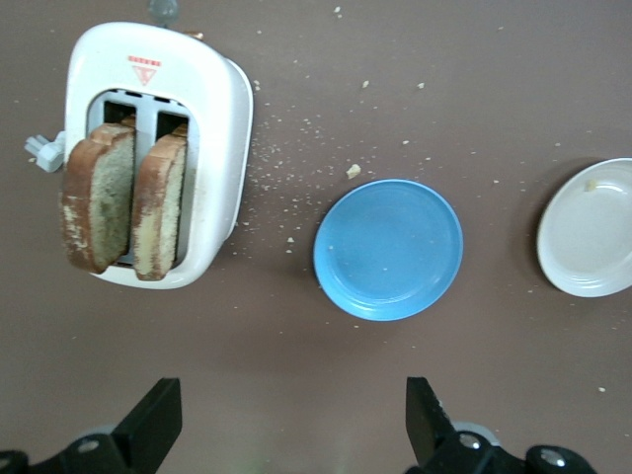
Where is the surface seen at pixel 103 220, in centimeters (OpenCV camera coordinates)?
(-16.1, -1.5, 28.3)

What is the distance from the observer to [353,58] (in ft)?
1.478

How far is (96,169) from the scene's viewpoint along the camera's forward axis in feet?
0.842

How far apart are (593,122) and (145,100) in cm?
53.5

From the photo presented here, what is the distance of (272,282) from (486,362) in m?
0.362

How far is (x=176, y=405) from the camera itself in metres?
0.146

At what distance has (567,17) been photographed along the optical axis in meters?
0.454

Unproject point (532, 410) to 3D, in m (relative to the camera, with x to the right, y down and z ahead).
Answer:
(0.358, 0.284, 0.637)

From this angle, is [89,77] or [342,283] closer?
[89,77]

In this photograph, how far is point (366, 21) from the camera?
0.439 metres

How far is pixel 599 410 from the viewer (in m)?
0.648

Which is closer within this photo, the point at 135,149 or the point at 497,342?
the point at 135,149

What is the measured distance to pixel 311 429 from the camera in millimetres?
617

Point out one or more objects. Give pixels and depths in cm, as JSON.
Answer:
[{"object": "toaster", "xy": [225, 109], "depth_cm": 31.5}]

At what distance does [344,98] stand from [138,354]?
454 millimetres

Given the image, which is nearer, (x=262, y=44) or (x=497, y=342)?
(x=262, y=44)

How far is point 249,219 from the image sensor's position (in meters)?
0.501

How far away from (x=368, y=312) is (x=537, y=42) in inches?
15.75
